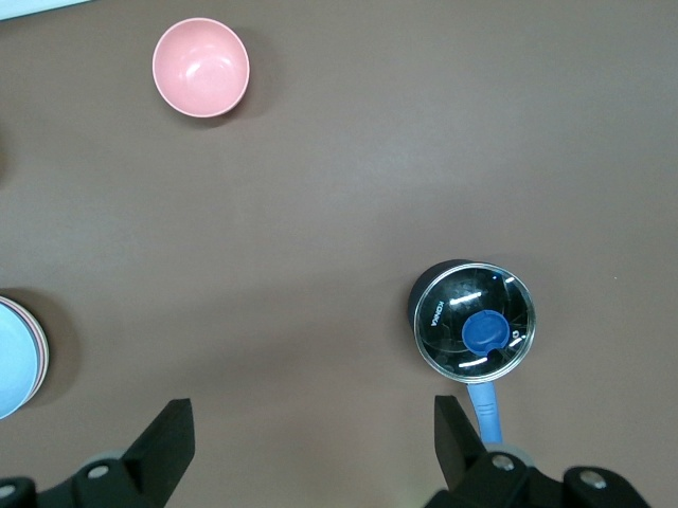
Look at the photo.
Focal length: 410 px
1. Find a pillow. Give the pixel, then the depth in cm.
I can't answer that: there isn't a pillow in the photo.
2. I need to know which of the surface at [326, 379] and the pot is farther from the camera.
the surface at [326, 379]
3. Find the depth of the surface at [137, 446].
11.6 centimetres
